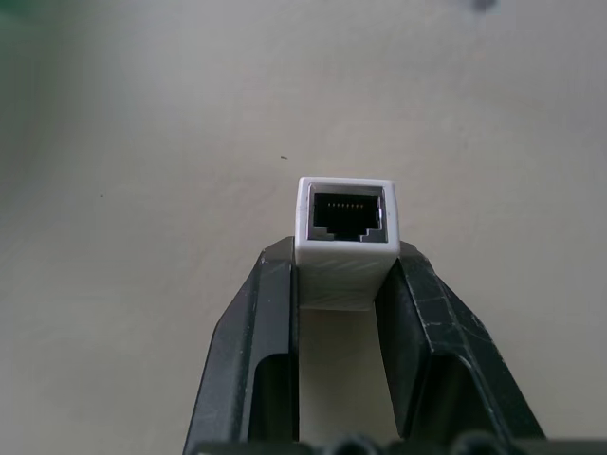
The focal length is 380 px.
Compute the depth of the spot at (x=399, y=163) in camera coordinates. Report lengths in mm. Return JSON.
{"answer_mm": 120}
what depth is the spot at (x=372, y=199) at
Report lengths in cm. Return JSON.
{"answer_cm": 8.2}
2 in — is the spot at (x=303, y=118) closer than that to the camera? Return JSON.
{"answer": false}
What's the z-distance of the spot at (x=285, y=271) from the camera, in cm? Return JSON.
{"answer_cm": 7.6}
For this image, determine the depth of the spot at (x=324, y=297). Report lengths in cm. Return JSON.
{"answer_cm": 9.0}
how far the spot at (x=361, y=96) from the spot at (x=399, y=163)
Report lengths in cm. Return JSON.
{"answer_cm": 2.9}
